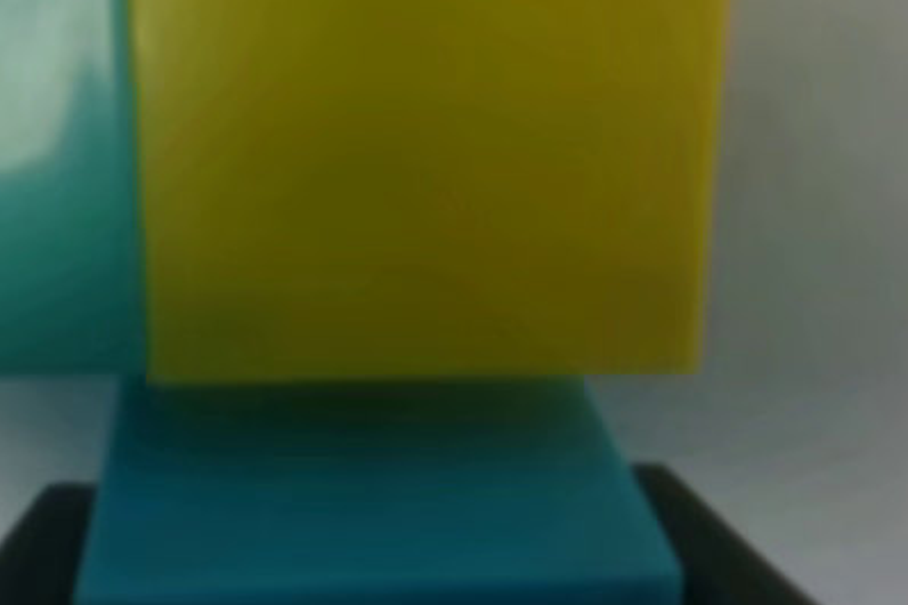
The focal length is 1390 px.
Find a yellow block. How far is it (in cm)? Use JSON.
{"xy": [432, 37], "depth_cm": 10.2}
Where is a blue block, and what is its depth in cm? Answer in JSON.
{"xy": [391, 562], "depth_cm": 10.9}
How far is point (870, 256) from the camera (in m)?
0.146
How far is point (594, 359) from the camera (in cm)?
11.0
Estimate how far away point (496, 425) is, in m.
0.125
